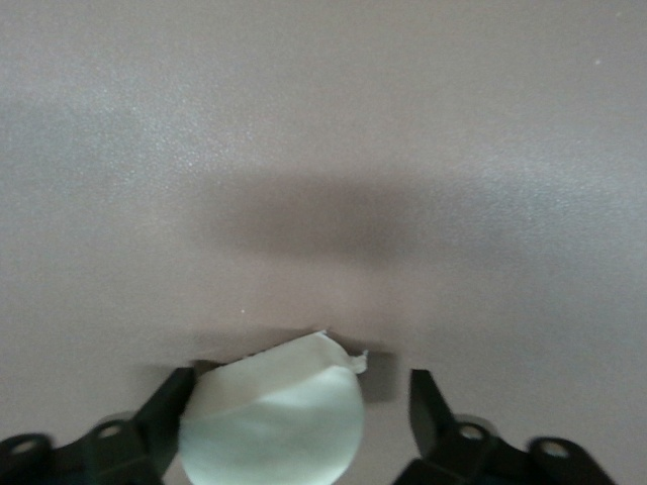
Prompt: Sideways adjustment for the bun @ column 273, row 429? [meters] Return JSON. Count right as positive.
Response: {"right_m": -0.006}

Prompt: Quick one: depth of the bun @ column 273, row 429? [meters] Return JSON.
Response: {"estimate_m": 0.123}

